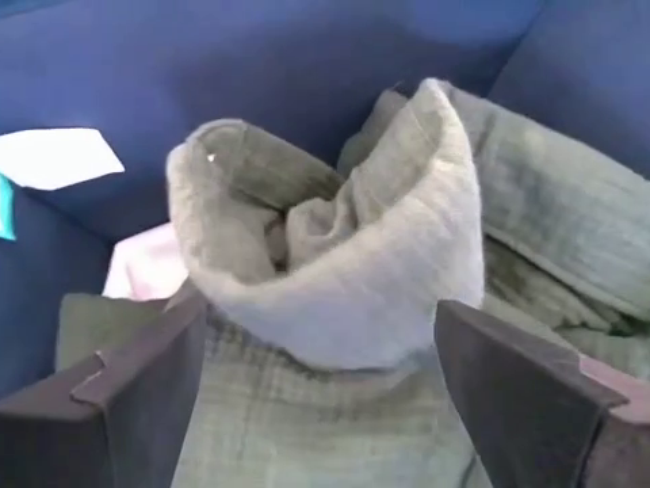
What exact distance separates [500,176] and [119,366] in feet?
0.509

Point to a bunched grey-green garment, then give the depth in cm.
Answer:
(354, 258), 11.7 cm

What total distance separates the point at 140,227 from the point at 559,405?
0.753ft

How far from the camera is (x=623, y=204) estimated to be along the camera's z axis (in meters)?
0.160

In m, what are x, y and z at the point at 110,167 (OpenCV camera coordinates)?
(-0.097, -0.035, 0.192)

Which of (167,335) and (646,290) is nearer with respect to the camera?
(167,335)

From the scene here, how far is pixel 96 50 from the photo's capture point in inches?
5.50

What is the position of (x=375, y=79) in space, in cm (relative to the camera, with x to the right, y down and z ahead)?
(2.2, -7.2, 19.5)

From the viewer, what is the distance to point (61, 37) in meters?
0.132

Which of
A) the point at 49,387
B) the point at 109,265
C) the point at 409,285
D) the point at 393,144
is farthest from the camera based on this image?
the point at 109,265

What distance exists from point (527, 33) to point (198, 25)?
0.138 metres

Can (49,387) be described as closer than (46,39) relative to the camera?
Yes

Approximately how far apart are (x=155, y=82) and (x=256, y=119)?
0.159 feet

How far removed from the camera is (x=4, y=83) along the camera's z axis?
14.0cm

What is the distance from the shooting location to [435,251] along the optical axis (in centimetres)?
12.0

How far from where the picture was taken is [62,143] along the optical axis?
0.555 feet

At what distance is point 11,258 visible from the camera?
0.584 feet

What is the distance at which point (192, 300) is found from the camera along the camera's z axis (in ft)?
0.320
